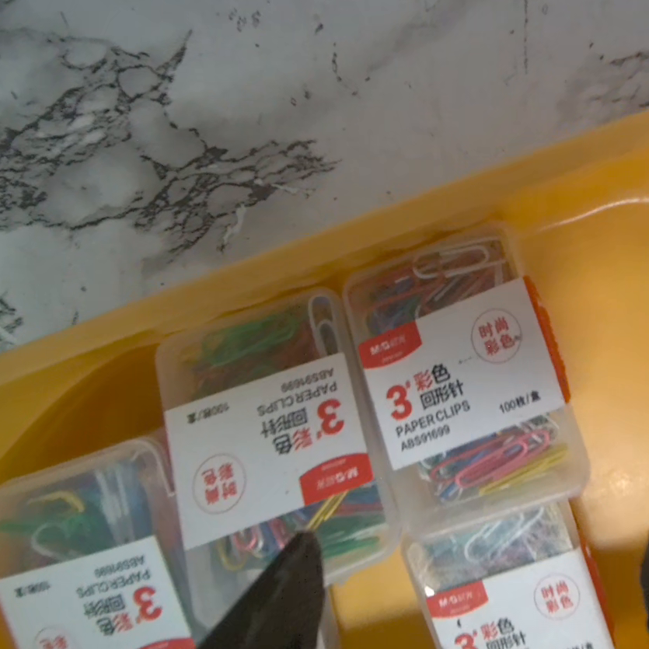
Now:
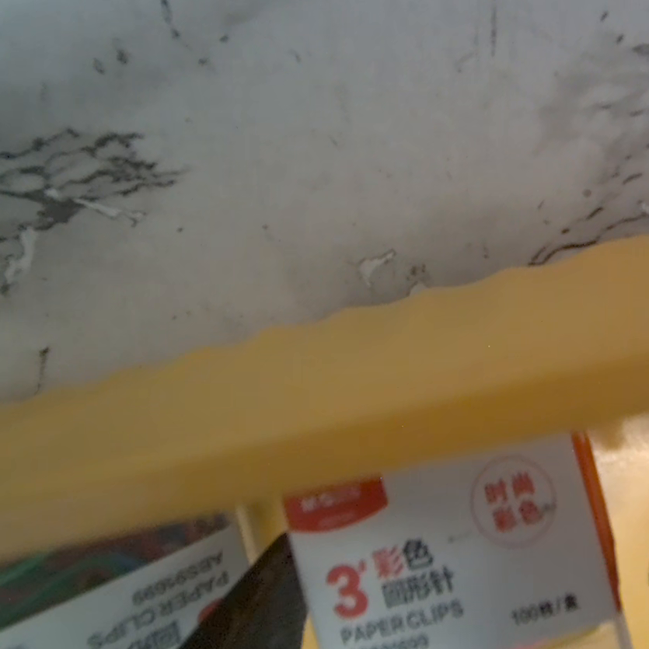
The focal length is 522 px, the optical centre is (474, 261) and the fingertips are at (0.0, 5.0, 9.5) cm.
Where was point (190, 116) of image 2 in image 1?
[345, 126]
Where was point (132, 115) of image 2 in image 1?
[310, 129]
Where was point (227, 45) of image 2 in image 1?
[369, 82]
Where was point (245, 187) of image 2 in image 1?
[376, 167]
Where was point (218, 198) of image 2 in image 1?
[360, 176]
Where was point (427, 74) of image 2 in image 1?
[487, 88]
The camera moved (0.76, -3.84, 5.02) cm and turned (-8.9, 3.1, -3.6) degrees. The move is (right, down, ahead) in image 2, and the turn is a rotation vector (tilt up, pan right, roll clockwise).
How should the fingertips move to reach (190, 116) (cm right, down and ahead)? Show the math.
Same point in image 1: (345, 126)
Lens distortion: small
With the camera's turn undone = (345, 126) rotated by (8.9, -3.1, 3.6) degrees = (318, 23)
Shift in x = 318 - 190 = 128 px
Pixels from centre = 318 - 474 = -156 px
Depth = (focal length * move right - pixels from centre * move ahead) / shift = (522 * 0.76 - (-156) * 5.02) / 128 = (396.72 - (-783.12)) / 128 = 1179.84 / 128 = 9.2 cm
Right of the camera: about -5.1 cm
Down from the camera: about -2.4 cm
From the fingertips = (right, down, depth) - fingertips = (-5.1, -2.4, 9.2) - (0.0, 5.0, 9.5) = (-5.1, -7.4, -0.3) cm
Would closing now pinch that exact spot? no
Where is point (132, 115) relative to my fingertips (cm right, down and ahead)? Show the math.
Same point in image 1: (310, 129)
Lens distortion: small
With the camera's turn undone = (310, 129) rotated by (8.9, -3.1, 3.6) degrees = (280, 23)
Shift in x = 280 - 132 = 148 px
Pixels from centre = 280 - 474 = -194 px
Depth = (focal length * move right - pixels from centre * move ahead) / shift = (522 * 0.76 - (-194) * 5.02) / 148 = (396.72 - (-973.88)) / 148 = 1370.6 / 148 = 9.3 cm
Right of the camera: about -6.1 cm
Down from the camera: about -2.4 cm
From the fingertips = (right, down, depth) - fingertips = (-6.1, -2.4, 9.3) - (0.0, 5.0, 9.5) = (-6.1, -7.4, -0.2) cm
Would closing now pinch that exact spot? no
